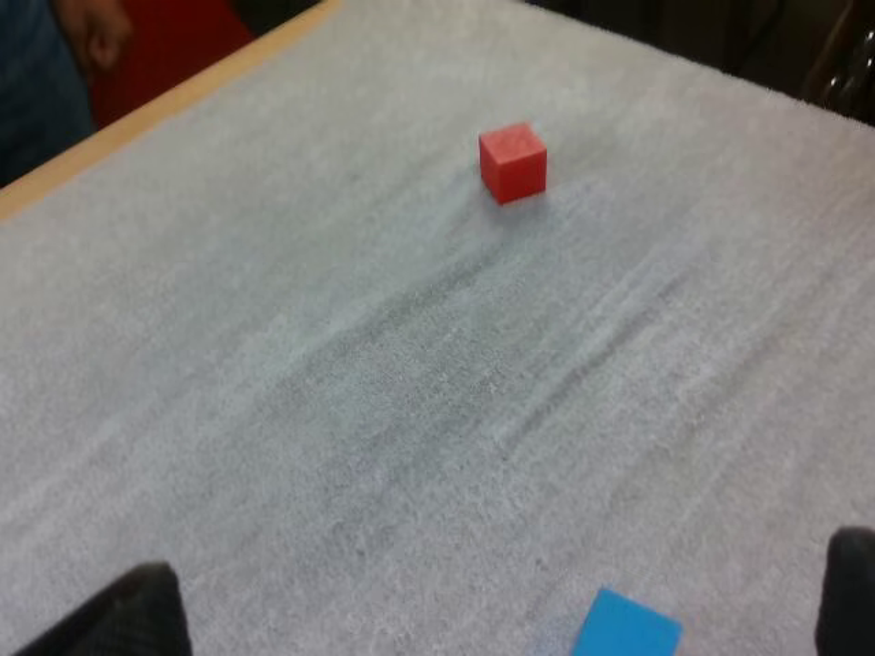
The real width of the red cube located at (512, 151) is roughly 4.4 centimetres.
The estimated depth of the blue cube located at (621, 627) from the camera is 32.4 centimetres.
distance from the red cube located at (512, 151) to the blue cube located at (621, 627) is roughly 31.9 centimetres
